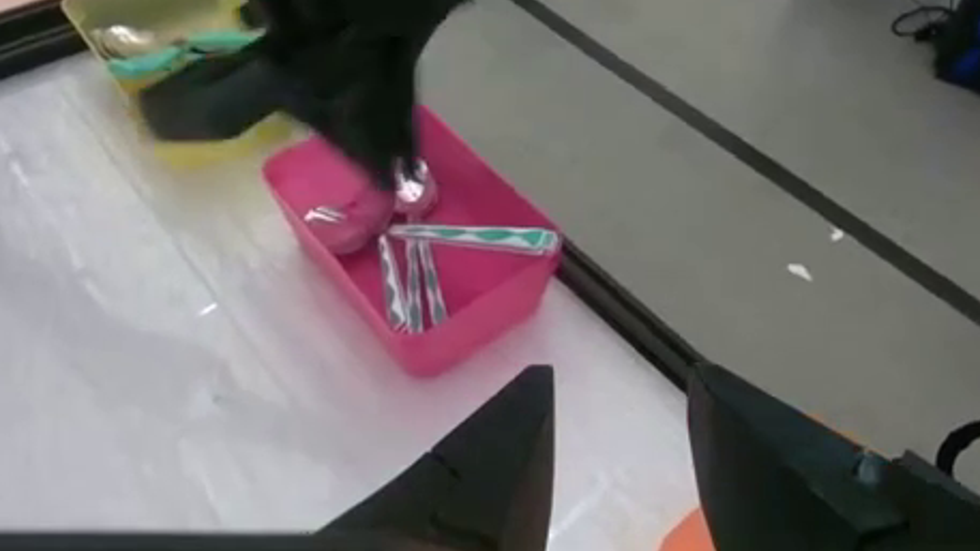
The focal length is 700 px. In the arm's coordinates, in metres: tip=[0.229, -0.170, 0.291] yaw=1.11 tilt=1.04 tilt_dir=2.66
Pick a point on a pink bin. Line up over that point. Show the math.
Pink bin: pixel (474, 189)
Spot straight below the gripper: below the picture
Offset right in the picture ≈ -0.056 m
Offset up in the picture ≈ 0.314 m
Picture right, in the arm's axes = (cos(yaw), sin(yaw)) = (cos(1.11), sin(1.11)) = (0.445, 0.896)
Picture up, in the arm's axes = (-sin(yaw), cos(yaw)) = (-0.896, 0.445)
Move = offset right × picture right + offset up × picture up = -0.056 × (0.445, 0.896) + 0.314 × (-0.896, 0.445) = (-0.306, 0.090) m
Target = tip + move = (0.229, -0.170) + (-0.306, 0.090) = (-0.077, -0.080) m
Distance to move = √((-0.306)² + 0.090²) = 0.319 m
Lined up before moving (within 0.02 m)? 0.319 ≥ 0.02, so no
